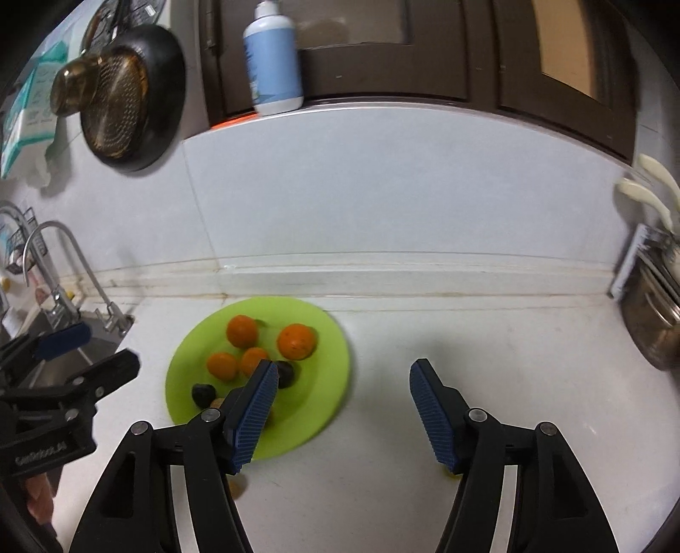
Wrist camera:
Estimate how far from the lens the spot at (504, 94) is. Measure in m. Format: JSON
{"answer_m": 0.227}
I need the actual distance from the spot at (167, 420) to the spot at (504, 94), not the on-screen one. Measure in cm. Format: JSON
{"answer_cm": 59.0}
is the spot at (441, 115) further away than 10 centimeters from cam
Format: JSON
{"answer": true}
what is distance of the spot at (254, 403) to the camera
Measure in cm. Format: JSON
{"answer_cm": 8.4}
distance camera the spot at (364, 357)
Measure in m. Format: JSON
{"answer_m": 0.289}
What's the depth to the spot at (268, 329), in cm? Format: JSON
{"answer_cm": 32.1}
